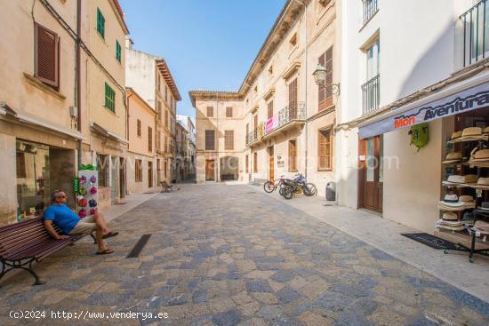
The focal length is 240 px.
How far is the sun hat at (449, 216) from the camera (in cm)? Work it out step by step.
Edges: (442, 216), (458, 217)
True size ~ 29.9 cm
Size in the image = sqrt((458 - 442)**2 + (217 - 216)**2) = 16 px
Depth = focal length * true size / size in the image = 240 * 29.9 / 16 = 448.5 cm
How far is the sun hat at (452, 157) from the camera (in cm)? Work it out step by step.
Edges: (442, 161), (462, 157)
True size ~ 38.0 cm
Size in the image = sqrt((462 - 442)**2 + (161 - 157)**2) = 20 px
Depth = focal length * true size / size in the image = 240 * 38.0 / 20 = 456.0 cm
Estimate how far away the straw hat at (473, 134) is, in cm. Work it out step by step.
Edges: (461, 134), (482, 132)
True size ~ 34.9 cm
Size in the image = sqrt((482 - 461)**2 + (134 - 132)**2) = 21 px
Depth = focal length * true size / size in the image = 240 * 34.9 / 21 = 398.9 cm
